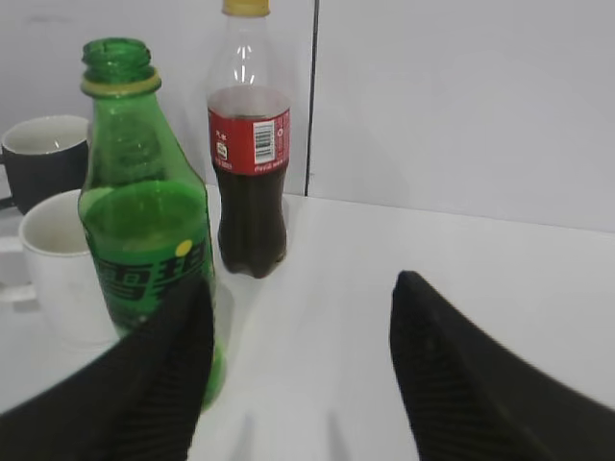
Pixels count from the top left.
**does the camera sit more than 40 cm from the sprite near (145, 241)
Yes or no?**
No

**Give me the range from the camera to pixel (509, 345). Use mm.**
348

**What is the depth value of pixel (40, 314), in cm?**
35.1

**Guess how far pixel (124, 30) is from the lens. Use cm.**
49.2

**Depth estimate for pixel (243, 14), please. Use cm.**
33.6

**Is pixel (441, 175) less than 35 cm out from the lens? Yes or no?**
No

